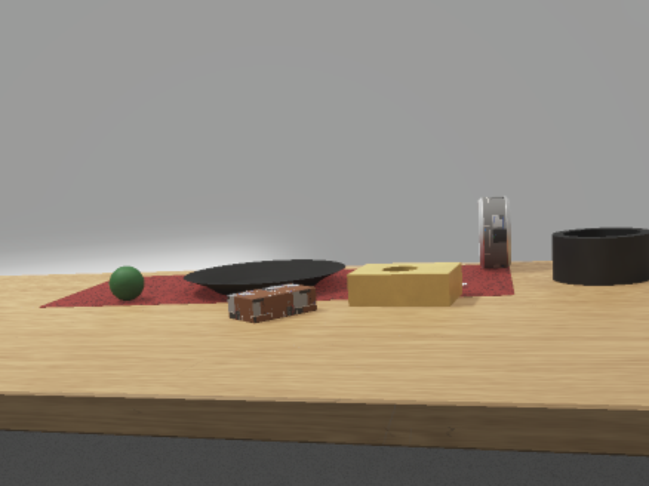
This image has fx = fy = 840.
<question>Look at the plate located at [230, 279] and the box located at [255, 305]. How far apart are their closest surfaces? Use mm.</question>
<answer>37 mm</answer>
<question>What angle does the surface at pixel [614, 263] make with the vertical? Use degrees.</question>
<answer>0 degrees</answer>
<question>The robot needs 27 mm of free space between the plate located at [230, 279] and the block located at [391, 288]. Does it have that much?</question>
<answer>yes</answer>
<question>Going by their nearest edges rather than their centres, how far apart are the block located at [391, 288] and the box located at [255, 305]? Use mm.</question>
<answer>33 mm</answer>
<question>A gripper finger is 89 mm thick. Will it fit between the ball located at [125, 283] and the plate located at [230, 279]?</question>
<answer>no</answer>
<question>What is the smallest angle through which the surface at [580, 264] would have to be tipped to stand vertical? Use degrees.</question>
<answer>0 degrees</answer>
